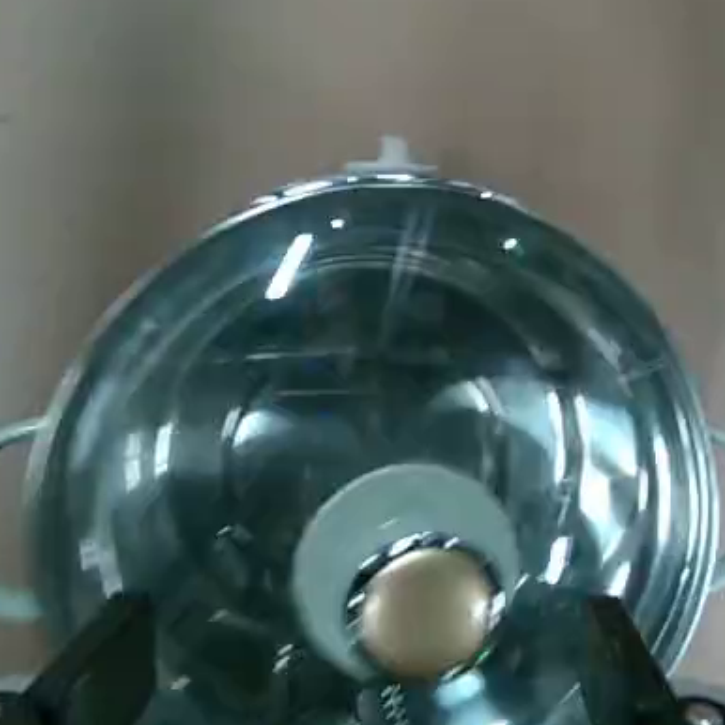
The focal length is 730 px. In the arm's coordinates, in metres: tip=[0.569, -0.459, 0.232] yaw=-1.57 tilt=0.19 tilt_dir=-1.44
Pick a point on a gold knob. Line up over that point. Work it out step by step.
Gold knob: pixel (419, 607)
Going straight down, the gripper lands at: (350, 532)
Gap right in the image ≈ 0.017 m
Gap up in the image ≈ -0.018 m
Image right, in the arm's axes = (cos(yaw), sin(yaw)) = (cos(-1.57), sin(-1.57)) = (0.001, -1.000)
Image up, in the arm's axes = (-sin(yaw), cos(yaw)) = (1.000, 0.001)
Move = gap right · image right + gap up · image up = 0.017 · (0.001, -1.000) + (-0.018) · (1.000, 0.001) = (-0.018, -0.017) m
Target = tip + move = (0.569, -0.459) + (-0.018, -0.017) = (0.551, -0.476) m
Length of the move = √((-0.018)² + (-0.017)²) = 0.025 m
Lined up to begin with (within 0.02 m)? 0.025 ≥ 0.02, so no
